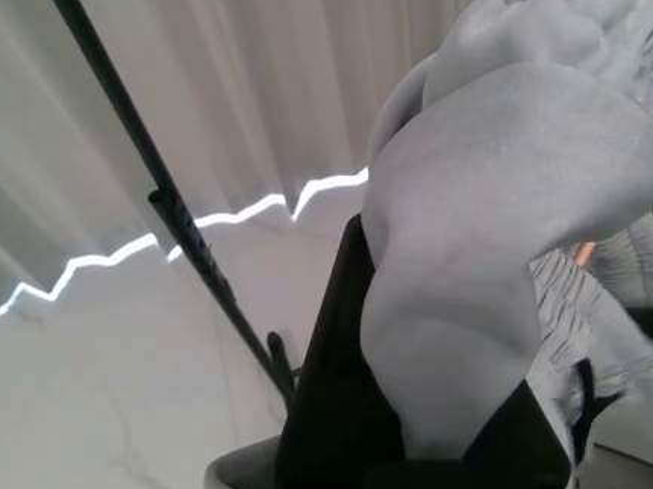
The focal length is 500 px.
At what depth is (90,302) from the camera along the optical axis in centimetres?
147.0

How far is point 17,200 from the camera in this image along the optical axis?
51.68 inches

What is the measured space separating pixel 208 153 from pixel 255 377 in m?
0.630

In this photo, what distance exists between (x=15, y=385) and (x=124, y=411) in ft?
1.111

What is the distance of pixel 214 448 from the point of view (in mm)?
1164

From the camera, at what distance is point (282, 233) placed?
1.529m

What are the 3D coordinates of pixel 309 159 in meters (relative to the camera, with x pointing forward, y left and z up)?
(1.520, 0.049, 0.261)

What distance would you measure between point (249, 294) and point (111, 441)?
1.623 ft

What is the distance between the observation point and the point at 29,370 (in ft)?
4.490

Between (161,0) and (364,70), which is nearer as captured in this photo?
(161,0)

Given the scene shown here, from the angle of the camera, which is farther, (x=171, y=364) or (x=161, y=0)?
(x=171, y=364)

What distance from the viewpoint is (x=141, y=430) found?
121.9 centimetres

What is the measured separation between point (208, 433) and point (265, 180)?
73.3cm

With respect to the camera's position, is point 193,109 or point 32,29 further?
point 193,109

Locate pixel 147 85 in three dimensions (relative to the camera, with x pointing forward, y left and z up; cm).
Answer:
(119.7, 42.9, 38.4)

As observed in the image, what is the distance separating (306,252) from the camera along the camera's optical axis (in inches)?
58.19

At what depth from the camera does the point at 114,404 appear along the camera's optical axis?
50.05 inches

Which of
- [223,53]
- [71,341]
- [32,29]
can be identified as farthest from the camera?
[71,341]

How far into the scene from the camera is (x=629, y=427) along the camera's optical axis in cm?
107.0

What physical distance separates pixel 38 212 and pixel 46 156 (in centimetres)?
20.1

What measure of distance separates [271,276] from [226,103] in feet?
1.628

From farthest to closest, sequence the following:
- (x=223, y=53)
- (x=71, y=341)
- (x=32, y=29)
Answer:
1. (x=71, y=341)
2. (x=223, y=53)
3. (x=32, y=29)

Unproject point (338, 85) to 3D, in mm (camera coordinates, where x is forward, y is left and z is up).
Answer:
(1345, -35, 437)
